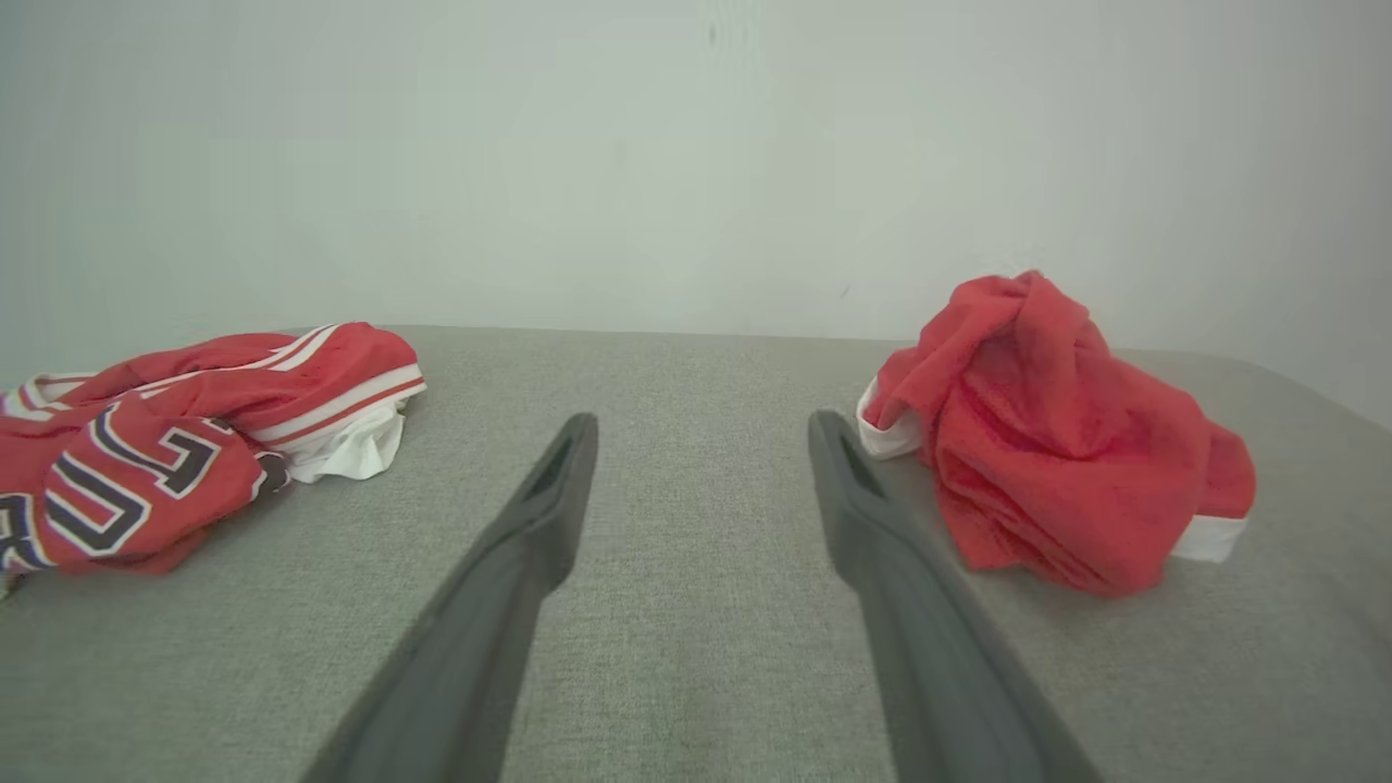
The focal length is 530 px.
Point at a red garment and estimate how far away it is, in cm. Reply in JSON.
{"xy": [1074, 452], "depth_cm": 21.7}
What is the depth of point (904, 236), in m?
0.61
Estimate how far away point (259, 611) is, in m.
0.20
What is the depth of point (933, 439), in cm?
26.4
